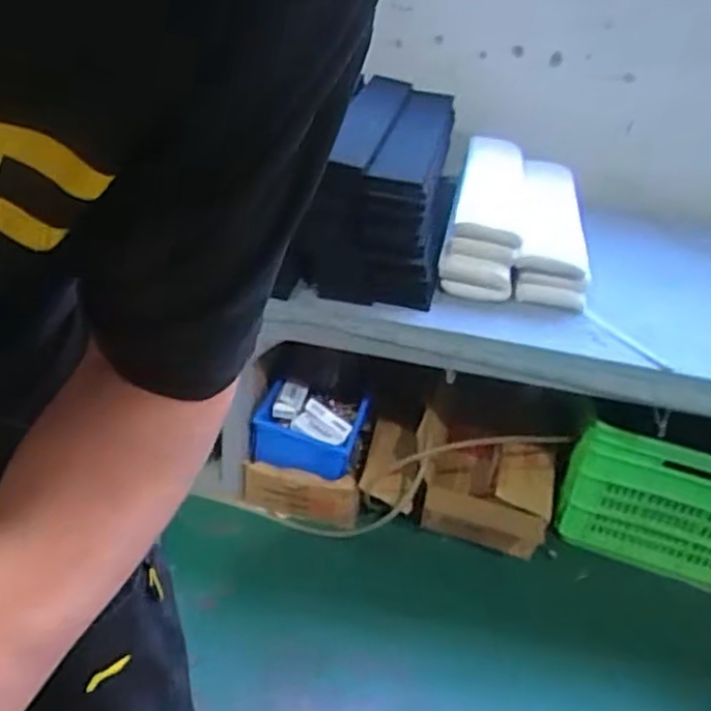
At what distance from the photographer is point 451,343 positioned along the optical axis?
126.3 cm

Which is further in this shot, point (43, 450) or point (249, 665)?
point (249, 665)

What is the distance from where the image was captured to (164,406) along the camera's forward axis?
1.097ft

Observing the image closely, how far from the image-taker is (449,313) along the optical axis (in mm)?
1297

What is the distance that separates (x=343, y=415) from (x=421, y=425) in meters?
0.16

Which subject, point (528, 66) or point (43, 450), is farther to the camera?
point (528, 66)

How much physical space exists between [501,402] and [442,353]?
58.1 centimetres

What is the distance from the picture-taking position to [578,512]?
1.64m

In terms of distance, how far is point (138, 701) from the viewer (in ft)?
2.02

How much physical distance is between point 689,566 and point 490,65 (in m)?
1.21

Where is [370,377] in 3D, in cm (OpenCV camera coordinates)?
(3.5, 5.2, 168.7)

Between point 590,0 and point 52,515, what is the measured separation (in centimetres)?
165.4

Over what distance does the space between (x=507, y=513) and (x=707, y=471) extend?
43.1 cm

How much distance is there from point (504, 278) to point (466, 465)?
56.9 cm

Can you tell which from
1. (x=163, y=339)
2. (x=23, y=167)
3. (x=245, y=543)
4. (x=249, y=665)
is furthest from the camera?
(x=245, y=543)

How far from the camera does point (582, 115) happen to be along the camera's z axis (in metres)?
1.67

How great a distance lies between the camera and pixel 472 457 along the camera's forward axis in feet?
5.67

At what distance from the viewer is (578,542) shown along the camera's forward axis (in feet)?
5.40

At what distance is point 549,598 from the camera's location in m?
1.60

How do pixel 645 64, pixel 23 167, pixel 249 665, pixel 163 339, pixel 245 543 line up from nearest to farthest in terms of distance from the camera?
pixel 23 167
pixel 163 339
pixel 249 665
pixel 245 543
pixel 645 64

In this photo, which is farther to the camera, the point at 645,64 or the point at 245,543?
the point at 645,64

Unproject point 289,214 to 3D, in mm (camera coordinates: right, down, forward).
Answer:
(-29, -63, 318)

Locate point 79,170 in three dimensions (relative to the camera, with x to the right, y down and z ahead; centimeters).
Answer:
(-10.5, -7.0, 27.2)
